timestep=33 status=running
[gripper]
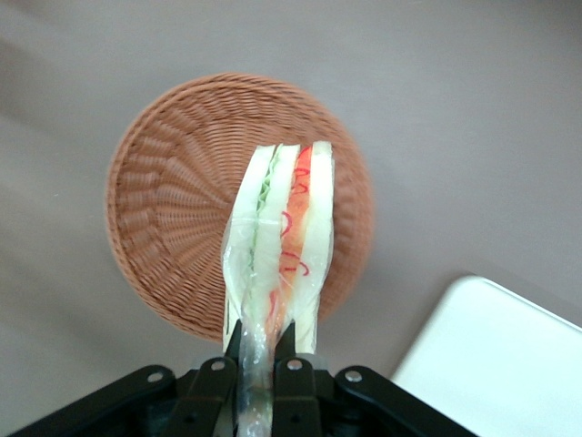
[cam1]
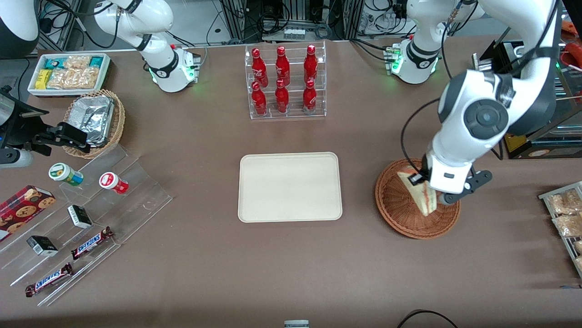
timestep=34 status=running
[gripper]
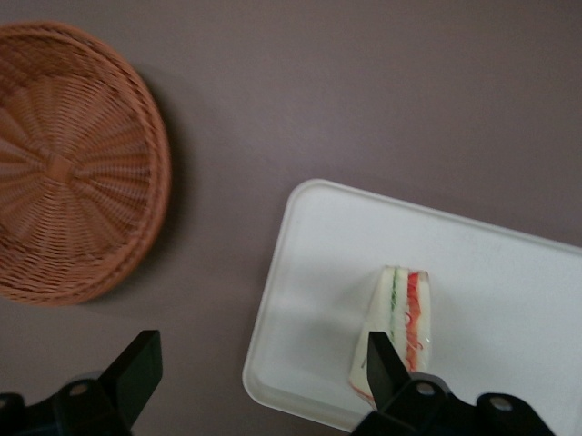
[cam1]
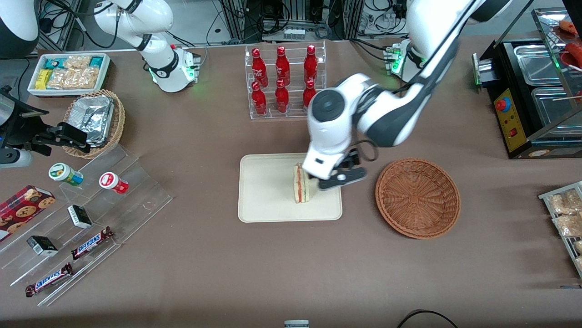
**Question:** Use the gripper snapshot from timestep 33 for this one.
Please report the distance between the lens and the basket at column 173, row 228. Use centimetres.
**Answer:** 43.5 centimetres

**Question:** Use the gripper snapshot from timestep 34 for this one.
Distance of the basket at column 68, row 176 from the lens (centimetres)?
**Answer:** 40.5 centimetres

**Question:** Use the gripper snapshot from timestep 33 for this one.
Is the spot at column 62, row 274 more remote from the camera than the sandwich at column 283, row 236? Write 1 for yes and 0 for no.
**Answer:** 1

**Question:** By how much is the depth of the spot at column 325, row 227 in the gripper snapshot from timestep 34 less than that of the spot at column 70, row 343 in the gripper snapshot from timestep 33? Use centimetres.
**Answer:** 9.2 centimetres

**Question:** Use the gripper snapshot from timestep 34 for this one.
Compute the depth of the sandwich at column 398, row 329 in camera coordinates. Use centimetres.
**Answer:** 34.5 centimetres

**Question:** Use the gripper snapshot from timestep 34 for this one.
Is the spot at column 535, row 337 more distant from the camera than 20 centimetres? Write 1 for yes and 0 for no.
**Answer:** 1

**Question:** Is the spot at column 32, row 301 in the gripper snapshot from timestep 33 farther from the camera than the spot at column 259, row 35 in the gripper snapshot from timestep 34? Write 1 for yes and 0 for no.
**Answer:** 1

